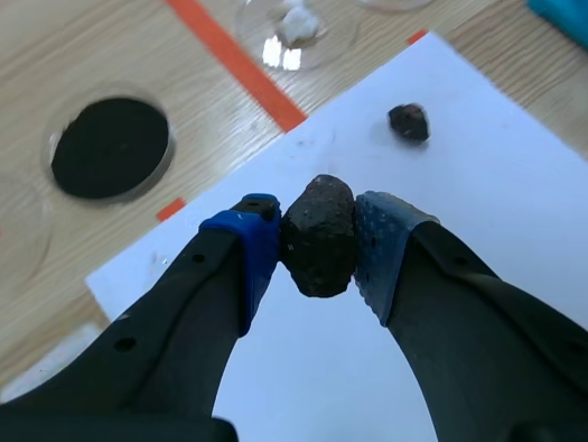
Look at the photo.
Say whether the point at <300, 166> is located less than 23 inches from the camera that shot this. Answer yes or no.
Yes

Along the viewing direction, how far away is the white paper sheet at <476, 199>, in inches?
~11.2 inches

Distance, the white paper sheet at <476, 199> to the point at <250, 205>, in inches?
~8.0 inches

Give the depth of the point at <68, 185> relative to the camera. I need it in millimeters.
~283 millimeters

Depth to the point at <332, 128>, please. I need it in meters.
~0.302 meters

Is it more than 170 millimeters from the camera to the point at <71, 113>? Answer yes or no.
Yes

